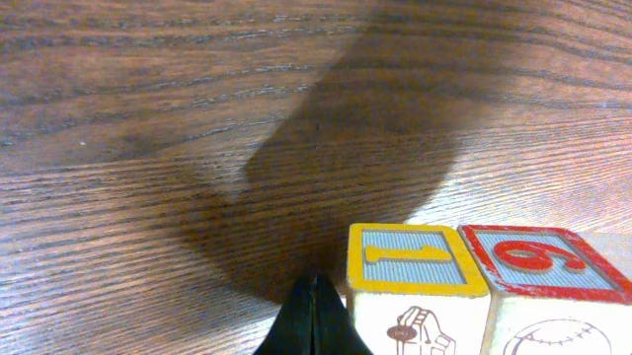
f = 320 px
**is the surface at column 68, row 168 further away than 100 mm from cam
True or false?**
false

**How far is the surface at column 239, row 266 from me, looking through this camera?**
8.5 cm

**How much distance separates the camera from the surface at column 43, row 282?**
6.6 cm

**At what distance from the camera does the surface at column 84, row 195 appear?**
6.5 cm

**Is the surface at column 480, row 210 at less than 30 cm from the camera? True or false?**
true

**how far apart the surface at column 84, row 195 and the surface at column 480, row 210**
13.0 cm

